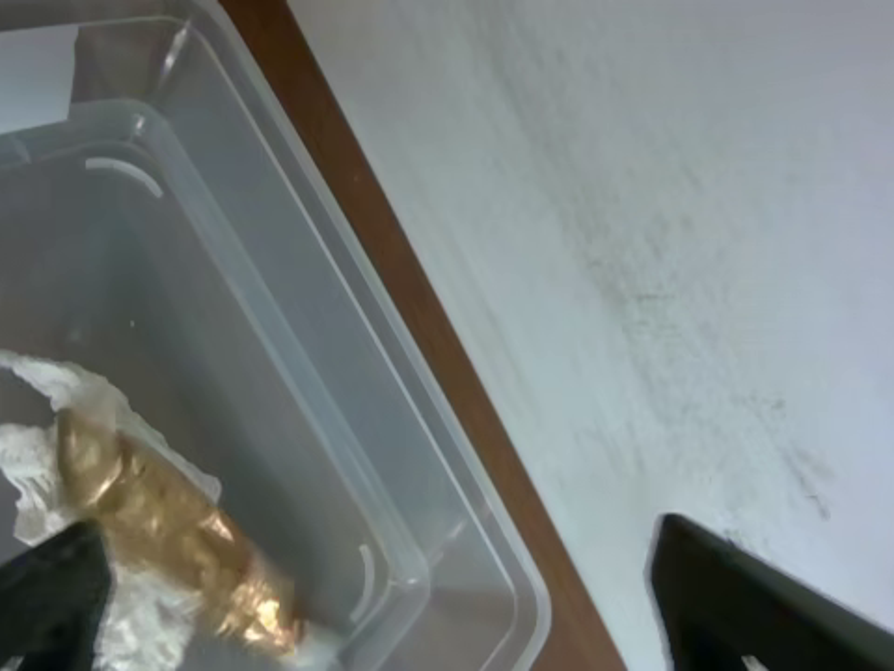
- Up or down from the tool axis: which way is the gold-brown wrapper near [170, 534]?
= down
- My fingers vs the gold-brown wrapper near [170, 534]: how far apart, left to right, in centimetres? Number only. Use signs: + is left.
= +7.8
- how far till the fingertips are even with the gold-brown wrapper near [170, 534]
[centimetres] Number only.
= 9.6
